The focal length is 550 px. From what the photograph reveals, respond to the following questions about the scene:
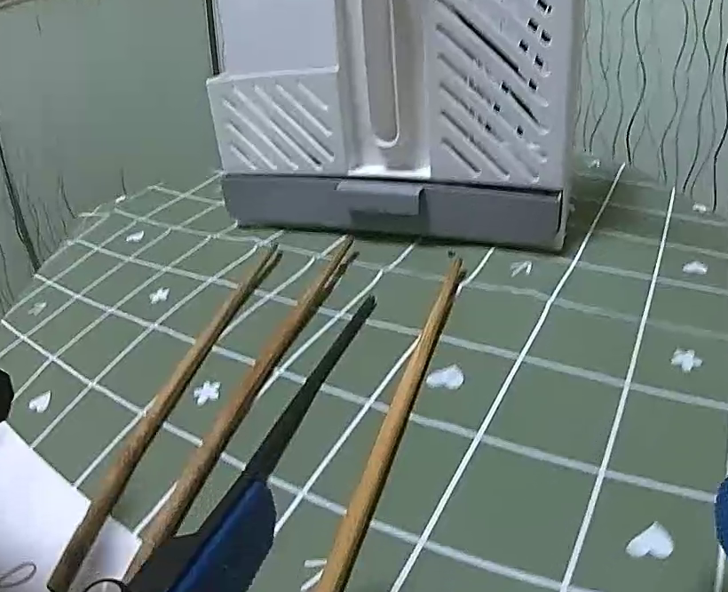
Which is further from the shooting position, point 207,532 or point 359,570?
point 359,570

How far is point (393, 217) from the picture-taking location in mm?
332

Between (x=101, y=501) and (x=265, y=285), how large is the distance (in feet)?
0.52

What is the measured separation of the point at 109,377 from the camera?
26.4 cm

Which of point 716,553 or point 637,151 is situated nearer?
point 716,553

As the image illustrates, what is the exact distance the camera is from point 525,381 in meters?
0.22

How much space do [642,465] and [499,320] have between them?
10.5 centimetres

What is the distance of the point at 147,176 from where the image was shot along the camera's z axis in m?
0.90

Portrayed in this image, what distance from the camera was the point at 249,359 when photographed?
25.9 cm

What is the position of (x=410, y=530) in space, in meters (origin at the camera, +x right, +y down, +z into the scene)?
(0.013, 0.077, 0.169)

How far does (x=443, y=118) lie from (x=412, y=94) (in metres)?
0.03

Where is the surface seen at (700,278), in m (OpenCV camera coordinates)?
(0.190, -0.012, 0.269)

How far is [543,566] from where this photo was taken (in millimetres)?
148

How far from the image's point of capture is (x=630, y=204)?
36.3cm

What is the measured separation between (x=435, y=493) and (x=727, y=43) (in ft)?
1.99

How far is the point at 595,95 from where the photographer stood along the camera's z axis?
0.61 metres

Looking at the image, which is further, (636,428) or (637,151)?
(637,151)

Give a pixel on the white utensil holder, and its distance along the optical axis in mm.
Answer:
[399, 111], 308 mm
